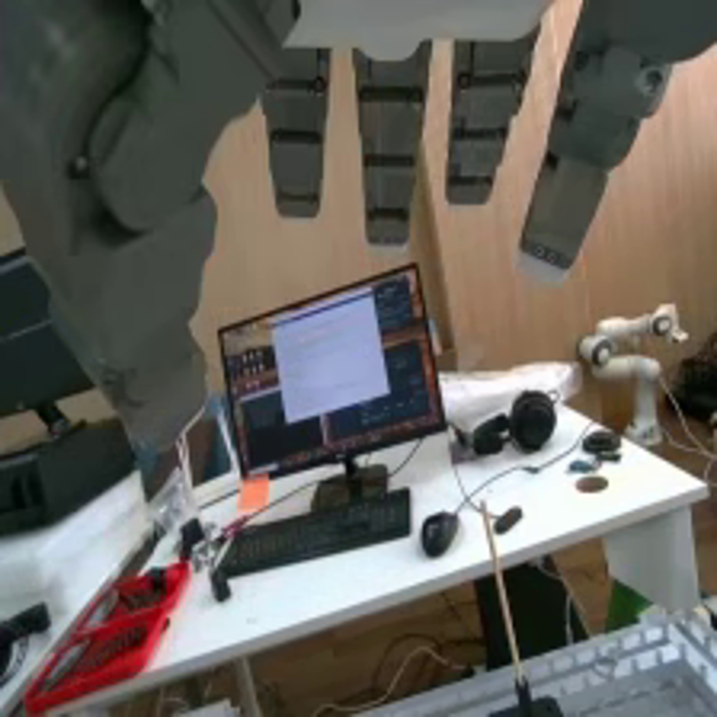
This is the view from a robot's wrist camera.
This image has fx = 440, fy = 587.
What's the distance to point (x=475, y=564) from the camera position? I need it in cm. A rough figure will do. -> Approx. 75 centimetres.
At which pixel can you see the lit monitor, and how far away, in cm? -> (x=328, y=376), 111 centimetres
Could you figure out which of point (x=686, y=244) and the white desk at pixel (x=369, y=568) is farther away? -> Point (x=686, y=244).
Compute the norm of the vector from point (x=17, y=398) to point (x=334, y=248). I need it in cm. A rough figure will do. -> Approx. 181 centimetres.
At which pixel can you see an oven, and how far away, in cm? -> Not in view.
